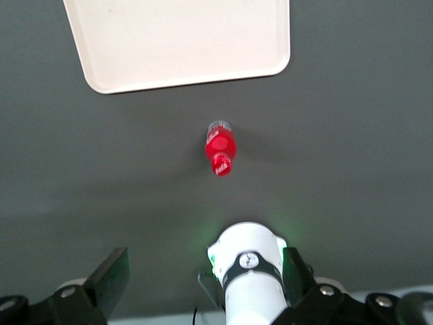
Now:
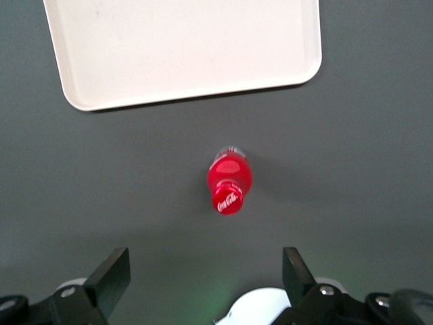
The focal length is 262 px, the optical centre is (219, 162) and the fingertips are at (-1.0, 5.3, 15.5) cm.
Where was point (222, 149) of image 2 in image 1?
[213, 123]
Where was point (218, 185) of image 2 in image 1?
[215, 158]
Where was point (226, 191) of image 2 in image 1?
[221, 162]
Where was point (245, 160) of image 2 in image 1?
[231, 134]
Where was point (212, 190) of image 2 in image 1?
[211, 161]
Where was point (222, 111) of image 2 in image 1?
[213, 94]
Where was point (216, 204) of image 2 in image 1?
[214, 170]
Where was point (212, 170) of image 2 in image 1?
[209, 145]
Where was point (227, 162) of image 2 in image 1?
[219, 138]
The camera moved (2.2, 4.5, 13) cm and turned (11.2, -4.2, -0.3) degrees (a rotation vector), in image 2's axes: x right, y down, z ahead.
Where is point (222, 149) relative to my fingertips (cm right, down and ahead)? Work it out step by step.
In image 1: (213, 123)
Lens distortion: small
Without the rotation = (213, 123) rotated by (-11.2, 4.2, 0.3) degrees = (232, 175)
Shift in y = 175 - 149 = 26 px
Pixels from centre = 175 - 162 = 13 px
Depth = (focal length · move down - pixels from centre · move ahead) / shift = (262 · 4.5 - 13 · 13) / 26 = (1179 - 169) / 26 = 1010 / 26 = 38.8 cm
Right of the camera = (x - centre x) · depth / focal length = (222 - 219) · 38.8 / 262 = 0.4 cm
Down from the camera = (y - centre y) · depth / focal length = (149 - 162) · 38.8 / 262 = -1.9 cm
Offset = (right, down, depth) - fingertips = (0.4, -1.9, 38.8) - (-1.0, 5.3, 15.5) = (1.4, -7.2, 23.3) cm
Is that point where the fingertips would close? no
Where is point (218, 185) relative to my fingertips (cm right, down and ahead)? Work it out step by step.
In image 1: (215, 158)
Lens distortion: small
Without the rotation = (215, 158) rotated by (-11.2, 4.2, 0.3) degrees = (234, 210)
Shift in y = 210 - 185 = 25 px
Pixels from centre = 210 - 162 = 48 px
Depth = (focal length · move down - pixels from centre · move ahead) / shift = (262 · 4.5 - 48 · 13) / 25 = (1179 - 624) / 25 = 555 / 25 = 22.2 cm
Right of the camera = (x - centre x) · depth / focal length = (218 - 219) · 22.2 / 262 = -0.1 cm
Down from the camera = (y - centre y) · depth / focal length = (185 - 162) · 22.2 / 262 = 1.9 cm
Offset = (right, down, depth) - fingertips = (-0.1, 1.9, 22.2) - (-1.0, 5.3, 15.5) = (0.9, -3.4, 6.7) cm
Is that point where the fingertips would close? no
